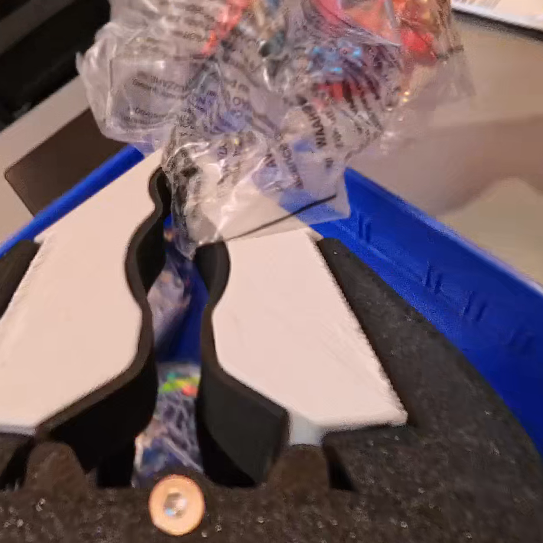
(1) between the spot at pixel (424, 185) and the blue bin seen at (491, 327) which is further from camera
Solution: spot at pixel (424, 185)
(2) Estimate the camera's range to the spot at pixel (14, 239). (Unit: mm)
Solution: 286
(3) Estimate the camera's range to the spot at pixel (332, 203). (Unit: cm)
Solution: 11.2
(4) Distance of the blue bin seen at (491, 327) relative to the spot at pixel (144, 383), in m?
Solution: 0.235
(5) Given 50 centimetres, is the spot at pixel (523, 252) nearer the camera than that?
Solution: Yes
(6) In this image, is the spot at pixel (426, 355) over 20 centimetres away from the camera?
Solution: No
